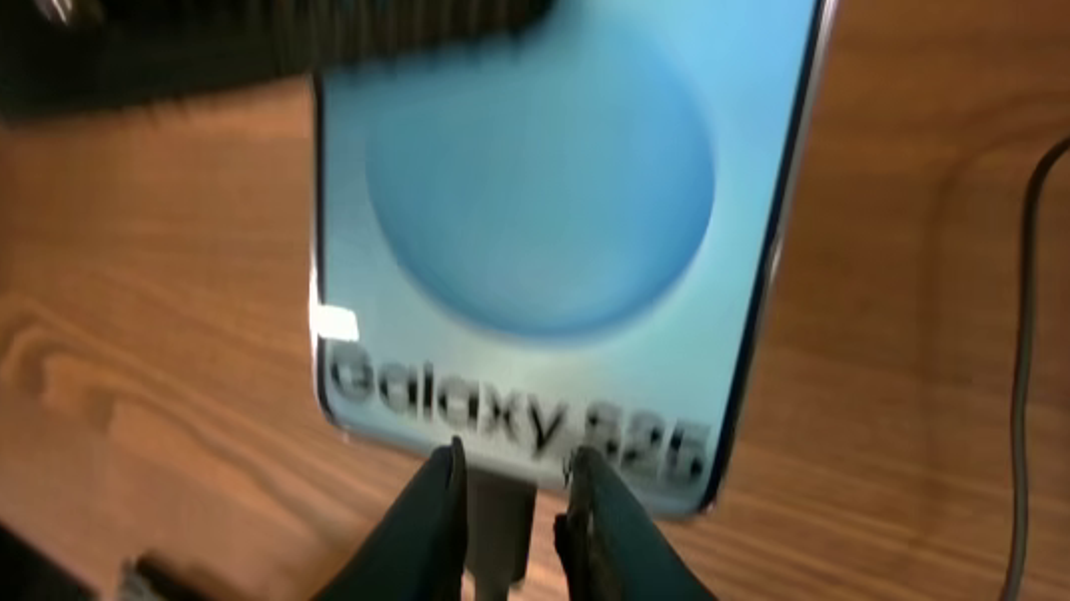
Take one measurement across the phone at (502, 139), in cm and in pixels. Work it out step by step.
True span ~ 7.0 cm
Opposite edges: (317, 97), (782, 204)
Span in pixels = sqrt((782 - 317)**2 + (204 - 97)**2) = 477 px
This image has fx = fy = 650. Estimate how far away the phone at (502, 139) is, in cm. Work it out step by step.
Depth = focal length * true span / span in pixels = 650 * 7.0 / 477 = 9.5 cm
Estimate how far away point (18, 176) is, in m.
0.662
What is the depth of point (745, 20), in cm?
8.2
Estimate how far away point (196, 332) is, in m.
0.503
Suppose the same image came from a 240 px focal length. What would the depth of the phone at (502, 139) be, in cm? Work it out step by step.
Depth = focal length * true span / span in pixels = 240 * 7.0 / 477 = 3.5 cm
